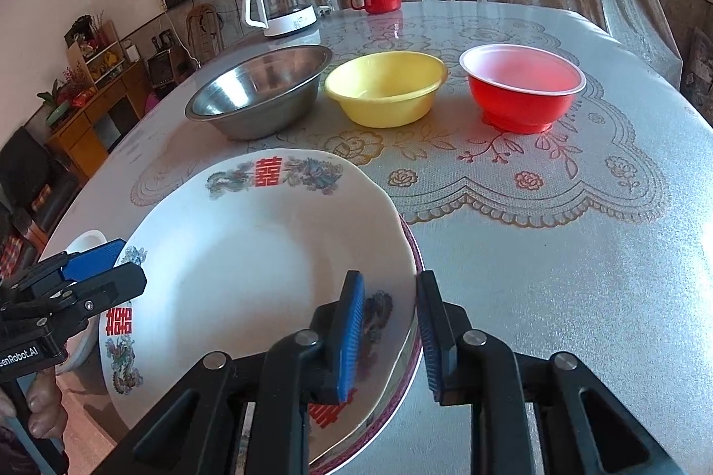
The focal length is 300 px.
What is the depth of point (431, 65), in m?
0.282
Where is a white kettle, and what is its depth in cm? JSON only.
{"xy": [282, 2], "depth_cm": 56.3}
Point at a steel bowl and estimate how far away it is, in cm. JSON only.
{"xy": [260, 91], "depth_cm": 33.7}
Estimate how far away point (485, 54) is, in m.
0.266
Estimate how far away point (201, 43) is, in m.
1.827
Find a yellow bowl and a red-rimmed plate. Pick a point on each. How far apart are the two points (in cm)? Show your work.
Yellow bowl: pixel (388, 86), depth ≈ 31.2 cm
Red-rimmed plate: pixel (407, 249), depth ≈ 13.4 cm
Difference in the image plane ≈ 14.4 cm
Depth difference = 31.2 − 13.4 = 17.8 cm
Total distance = √(difference in the image plane² + depth difference²) = √(14.4² + 17.8²) = 22.9 cm
